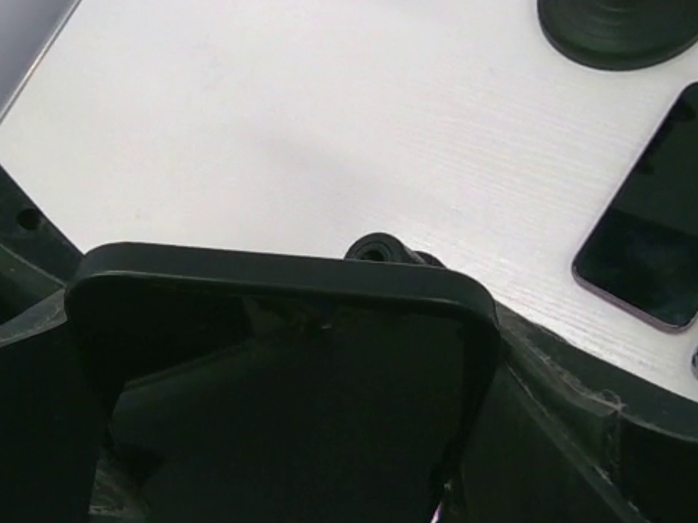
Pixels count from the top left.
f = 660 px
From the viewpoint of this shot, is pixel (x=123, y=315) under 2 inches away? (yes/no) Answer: No.
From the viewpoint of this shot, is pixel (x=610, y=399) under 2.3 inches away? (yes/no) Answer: No.
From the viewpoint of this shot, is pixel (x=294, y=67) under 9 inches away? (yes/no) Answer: No.
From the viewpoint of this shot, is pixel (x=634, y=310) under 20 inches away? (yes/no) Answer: Yes.
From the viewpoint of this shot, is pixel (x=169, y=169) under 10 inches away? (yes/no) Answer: No.
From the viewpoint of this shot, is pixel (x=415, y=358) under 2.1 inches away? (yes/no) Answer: No.
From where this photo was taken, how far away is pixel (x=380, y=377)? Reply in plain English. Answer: The camera is 4.2 inches from pixel (x=380, y=377).
